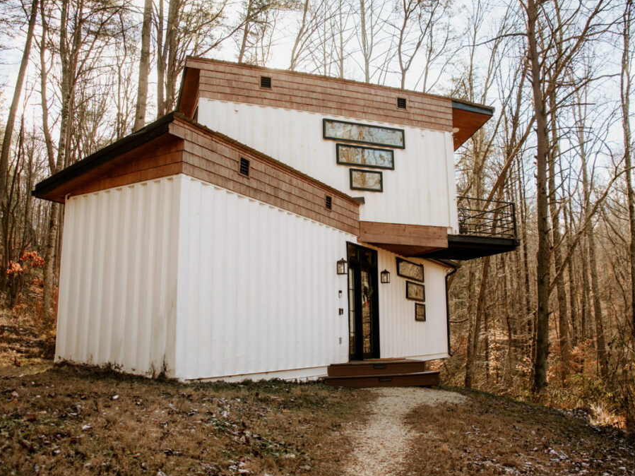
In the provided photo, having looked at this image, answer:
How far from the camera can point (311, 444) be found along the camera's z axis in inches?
196

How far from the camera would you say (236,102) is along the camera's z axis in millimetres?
10332

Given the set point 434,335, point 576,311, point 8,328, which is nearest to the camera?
point 8,328

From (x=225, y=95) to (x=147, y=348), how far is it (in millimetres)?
5862

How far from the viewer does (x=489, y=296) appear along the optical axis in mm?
22454

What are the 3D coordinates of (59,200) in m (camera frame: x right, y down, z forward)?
(-4.48, -0.66, 8.63)

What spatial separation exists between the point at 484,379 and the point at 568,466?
641 inches

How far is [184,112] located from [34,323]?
6.46 meters

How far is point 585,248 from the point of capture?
23.7 m

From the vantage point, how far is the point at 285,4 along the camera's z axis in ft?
52.6

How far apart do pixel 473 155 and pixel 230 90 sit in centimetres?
1223

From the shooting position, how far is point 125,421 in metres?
4.24

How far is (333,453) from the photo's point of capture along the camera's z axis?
4848 millimetres

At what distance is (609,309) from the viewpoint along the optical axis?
21781 mm

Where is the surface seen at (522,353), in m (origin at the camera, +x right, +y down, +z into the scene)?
(8.79, 4.95, 21.05)

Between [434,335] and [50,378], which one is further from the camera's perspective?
[434,335]

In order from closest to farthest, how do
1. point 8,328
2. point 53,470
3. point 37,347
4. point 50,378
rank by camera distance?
point 53,470, point 50,378, point 37,347, point 8,328

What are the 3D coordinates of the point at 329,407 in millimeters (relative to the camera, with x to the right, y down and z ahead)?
(168, 2347, 6848)

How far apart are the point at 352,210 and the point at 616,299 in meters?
18.4

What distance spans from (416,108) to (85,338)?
881 centimetres

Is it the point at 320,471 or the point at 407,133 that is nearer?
the point at 320,471

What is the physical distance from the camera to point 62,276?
7824 millimetres

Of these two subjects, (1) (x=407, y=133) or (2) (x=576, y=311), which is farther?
(2) (x=576, y=311)
